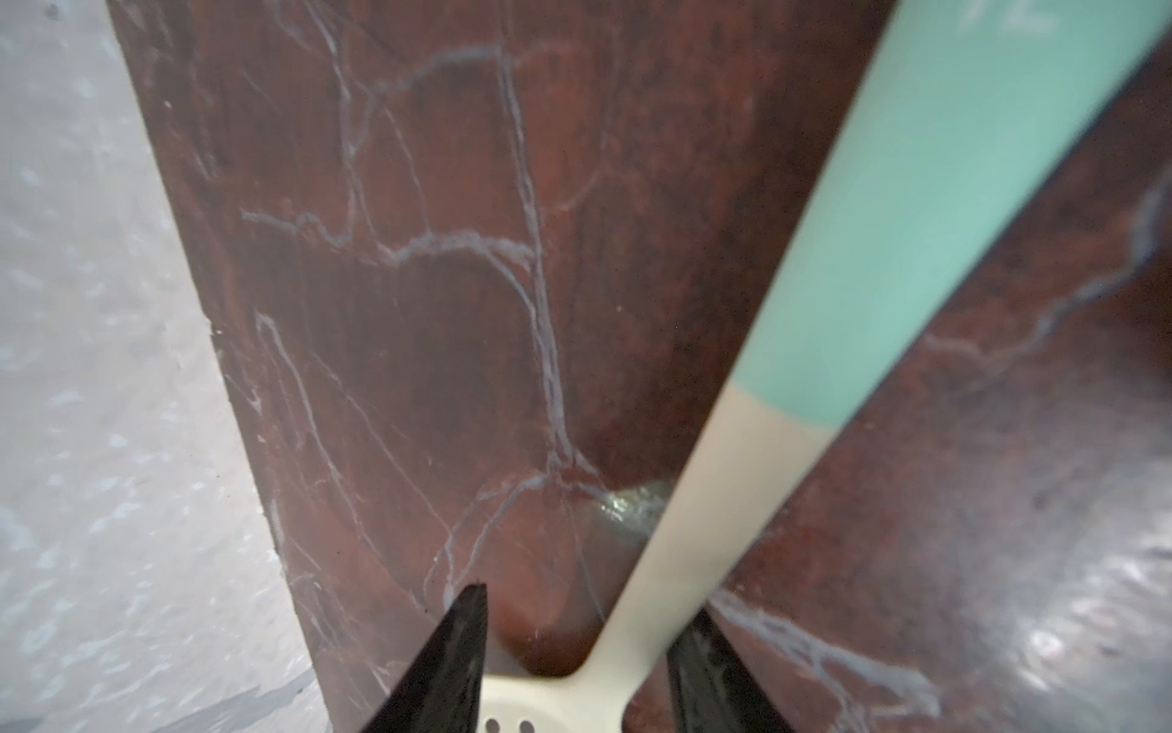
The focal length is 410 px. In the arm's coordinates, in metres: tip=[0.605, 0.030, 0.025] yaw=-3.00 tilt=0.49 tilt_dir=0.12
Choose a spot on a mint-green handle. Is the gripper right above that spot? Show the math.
Mint-green handle: at (991, 80)
Where the gripper would land: (595, 567)
Offset right in the picture ~ 0.043 m
Offset up in the picture ~ 0.093 m
Picture right, in the arm's axes = (cos(yaw), sin(yaw)) = (cos(-3.00), sin(-3.00)) = (-0.990, -0.141)
Picture up, in the arm's axes = (-sin(yaw), cos(yaw)) = (0.141, -0.990)
Move = offset right * picture right + offset up * picture up = 0.043 * (-0.990, -0.141) + 0.093 * (0.141, -0.990) = (-0.029, -0.098) m
New position = tip + move = (0.605, 0.030) + (-0.029, -0.098) = (0.576, -0.068) m
Distance to move = sqrt((-0.029)**2 + (-0.098)**2) = 0.102 m
Lined up (within 0.02 m)? 0.102 >= 0.02, so no
